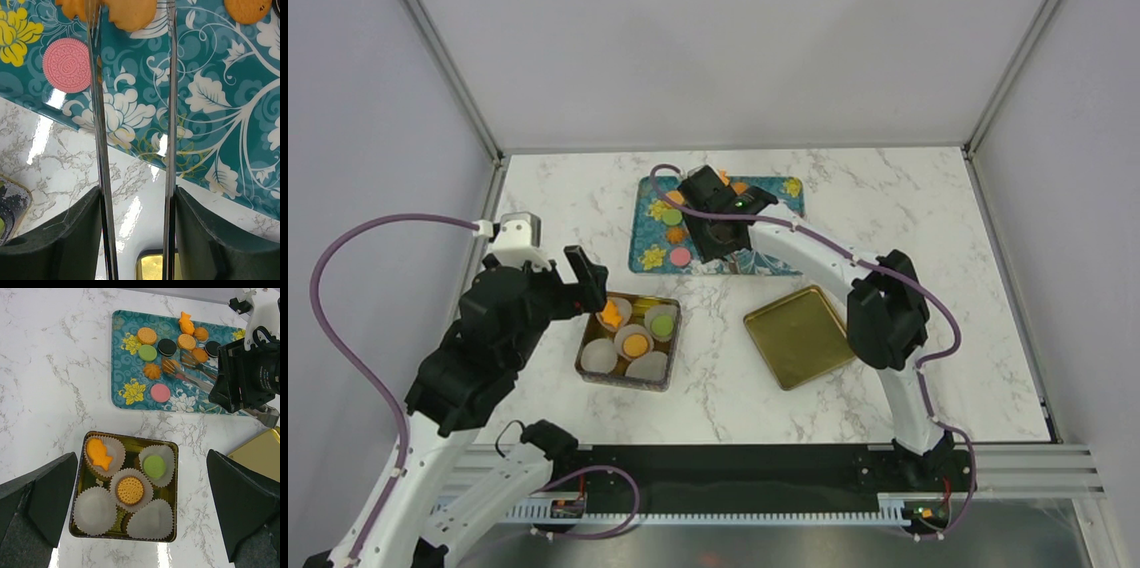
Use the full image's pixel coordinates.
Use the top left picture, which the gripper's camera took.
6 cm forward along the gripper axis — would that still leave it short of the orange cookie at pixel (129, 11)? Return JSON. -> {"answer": true}
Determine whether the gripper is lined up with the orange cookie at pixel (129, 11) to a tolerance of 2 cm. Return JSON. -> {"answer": false}
